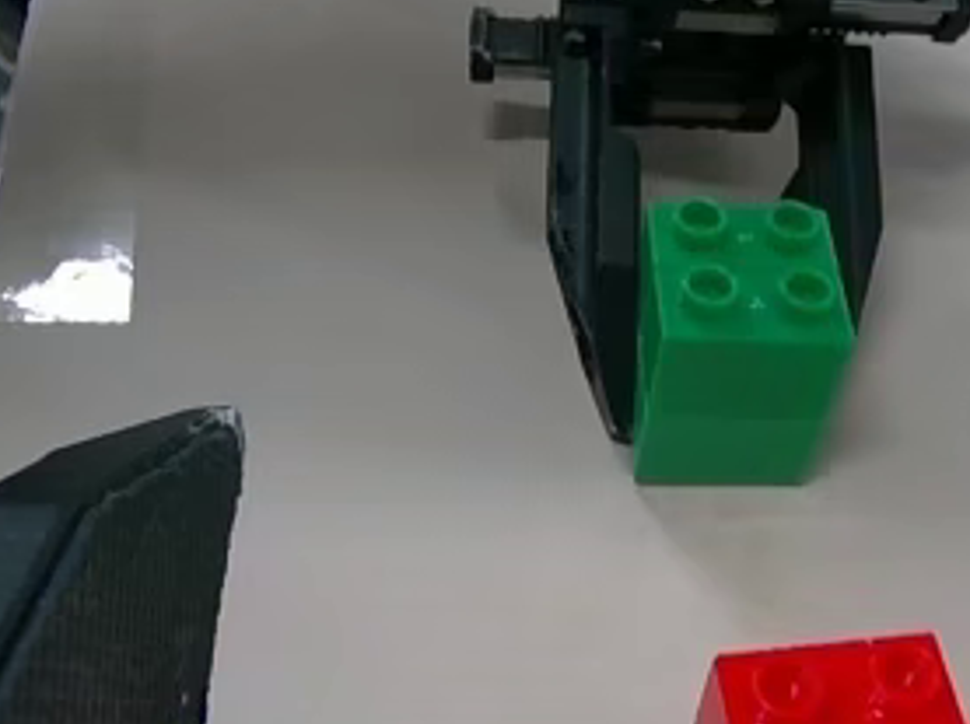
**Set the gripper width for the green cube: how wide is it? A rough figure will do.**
0.03 metres

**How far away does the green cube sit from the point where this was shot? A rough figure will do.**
0.22 metres

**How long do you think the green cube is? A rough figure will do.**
0.05 metres

